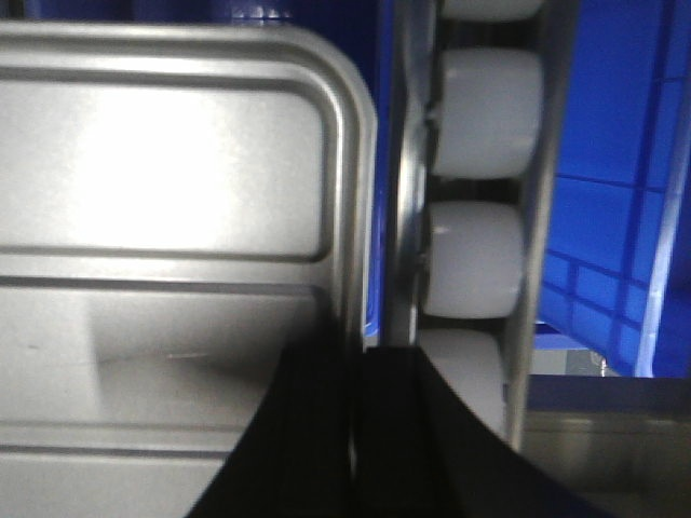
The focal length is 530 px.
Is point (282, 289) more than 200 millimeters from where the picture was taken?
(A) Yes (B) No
(B)
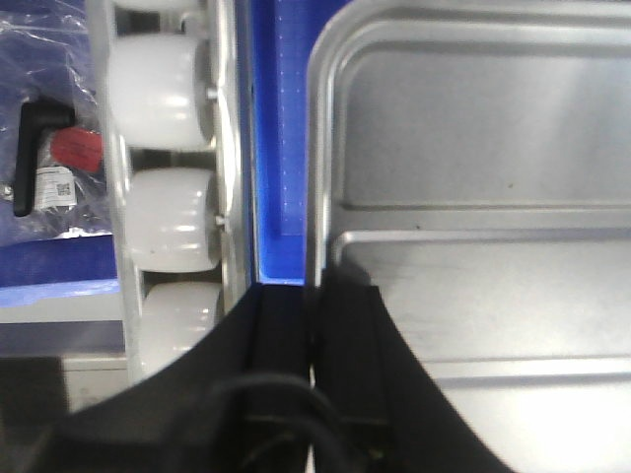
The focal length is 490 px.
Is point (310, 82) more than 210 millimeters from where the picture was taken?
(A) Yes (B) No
(B)
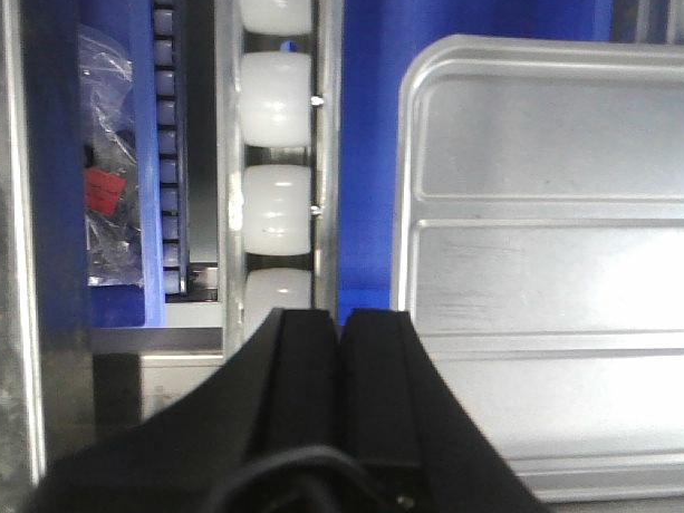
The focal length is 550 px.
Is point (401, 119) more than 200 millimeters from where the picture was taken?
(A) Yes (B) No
(B)
